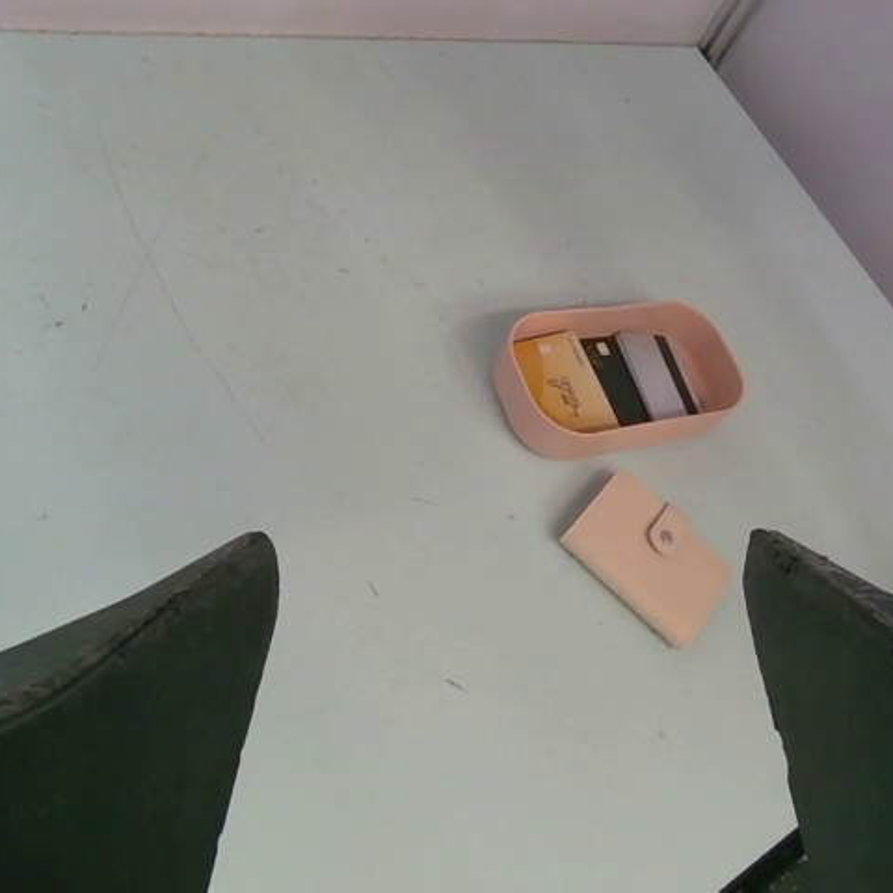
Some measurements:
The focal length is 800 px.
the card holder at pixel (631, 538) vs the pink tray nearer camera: card holder
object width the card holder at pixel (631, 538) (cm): 10.5
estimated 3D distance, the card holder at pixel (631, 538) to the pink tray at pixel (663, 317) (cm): 19.7
